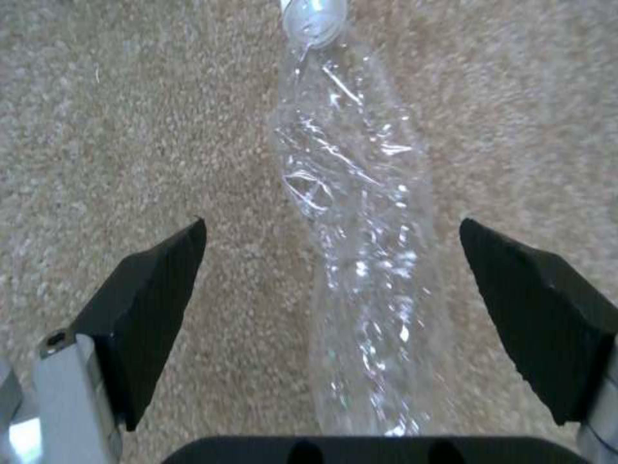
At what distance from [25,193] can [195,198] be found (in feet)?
0.256

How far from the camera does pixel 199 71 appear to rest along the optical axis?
6.02 inches

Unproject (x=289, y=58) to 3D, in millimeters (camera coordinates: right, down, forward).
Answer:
(-10, -67, 159)

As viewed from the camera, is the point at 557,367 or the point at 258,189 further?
the point at 258,189

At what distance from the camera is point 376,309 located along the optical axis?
0.157m

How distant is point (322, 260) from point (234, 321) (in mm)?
48

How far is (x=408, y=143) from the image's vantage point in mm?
164

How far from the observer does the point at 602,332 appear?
67mm

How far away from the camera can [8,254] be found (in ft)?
0.466

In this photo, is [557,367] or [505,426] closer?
[557,367]

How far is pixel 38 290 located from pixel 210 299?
7.8 centimetres

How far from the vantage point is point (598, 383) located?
6.9cm

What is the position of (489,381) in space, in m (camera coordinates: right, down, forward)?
(0.096, 0.060, 0.163)

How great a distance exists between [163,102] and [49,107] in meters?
0.053

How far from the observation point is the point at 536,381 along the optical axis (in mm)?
83

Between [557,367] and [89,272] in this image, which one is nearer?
[557,367]

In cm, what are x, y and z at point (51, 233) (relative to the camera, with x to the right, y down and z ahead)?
(-12.1, 0.0, 14.3)

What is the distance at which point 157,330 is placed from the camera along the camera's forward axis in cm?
8.7

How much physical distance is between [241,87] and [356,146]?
0.205 ft

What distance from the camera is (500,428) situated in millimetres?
163

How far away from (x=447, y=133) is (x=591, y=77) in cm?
9.6
